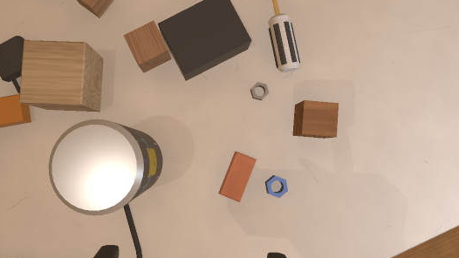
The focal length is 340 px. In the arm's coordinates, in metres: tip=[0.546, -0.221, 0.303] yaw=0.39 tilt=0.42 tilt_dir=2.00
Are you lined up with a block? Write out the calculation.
Block: at (237, 176)
Going straight down, the gripper lands at: (198, 184)
Gap right in the image ≈ 0.039 m
Gap up in the image ≈ 0.010 m
Image right, in the arm's axes = (cos(yaw), sin(yaw)) = (cos(0.39), sin(0.39)) = (0.925, 0.380)
Image up, in the arm's axes = (-sin(yaw), cos(yaw)) = (-0.380, 0.925)
Move = gap right * image right + gap up * image up = 0.039 * (0.925, 0.380) + 0.010 * (-0.380, 0.925) = (0.032, 0.024) m
New position = tip + move = (0.546, -0.221) + (0.032, 0.024) = (0.578, -0.197) m
Distance to move = sqrt(0.032^2 + 0.024^2) = 0.040 m
Lined up (within 0.02 m)? 0.040 >= 0.02, so no
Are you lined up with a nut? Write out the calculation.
Nut: at (283, 186)
Going straight down, the gripper lands at: (198, 184)
Gap right in the image ≈ 0.085 m
Gap up in the image ≈ 0.003 m
Image right, in the arm's axes = (cos(yaw), sin(yaw)) = (cos(0.39), sin(0.39)) = (0.925, 0.380)
Image up, in the arm's axes = (-sin(yaw), cos(yaw)) = (-0.380, 0.925)
Move = gap right * image right + gap up * image up = 0.085 * (0.925, 0.380) + 0.003 * (-0.380, 0.925) = (0.077, 0.035) m
New position = tip + move = (0.546, -0.221) + (0.077, 0.035) = (0.623, -0.186) m
Distance to move = sqrt(0.077^2 + 0.035^2) = 0.085 m
Lined up (within 0.02 m)? 0.085 >= 0.02, so no
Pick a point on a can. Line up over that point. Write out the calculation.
Can: at (103, 166)
Going straight down, the gripper lands at: (198, 184)
Gap right in the image ≈ -0.064 m
Gap up in the image ≈ 0.021 m
Image right, in the arm's axes = (cos(yaw), sin(yaw)) = (cos(0.39), sin(0.39)) = (0.925, 0.380)
Image up, in the arm's axes = (-sin(yaw), cos(yaw)) = (-0.380, 0.925)
Move = gap right * image right + gap up * image up = -0.064 * (0.925, 0.380) + 0.021 * (-0.380, 0.925) = (-0.067, -0.005) m
New position = tip + move = (0.546, -0.221) + (-0.067, -0.005) = (0.479, -0.226) m
Distance to move = sqrt((-0.067)^2 + (-0.005)^2) = 0.067 m
Lined up before moving (within 0.02 m)? 0.067 >= 0.02, so no
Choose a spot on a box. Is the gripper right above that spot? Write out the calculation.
Box: at (205, 35)
Going straight down, the gripper lands at: (198, 184)
Gap right in the image ≈ 0.000 m
Gap up in the image ≈ 0.146 m
Image right, in the arm's axes = (cos(yaw), sin(yaw)) = (cos(0.39), sin(0.39)) = (0.925, 0.380)
Image up, in the arm's axes = (-sin(yaw), cos(yaw)) = (-0.380, 0.925)
Move = gap right * image right + gap up * image up = 0.000 * (0.925, 0.380) + 0.146 * (-0.380, 0.925) = (-0.055, 0.135) m
New position = tip + move = (0.546, -0.221) + (-0.055, 0.135) = (0.491, -0.086) m
Distance to move = sqrt((-0.055)^2 + 0.135^2) = 0.146 m
Lined up (within 0.02 m)? 0.146 >= 0.02, so no
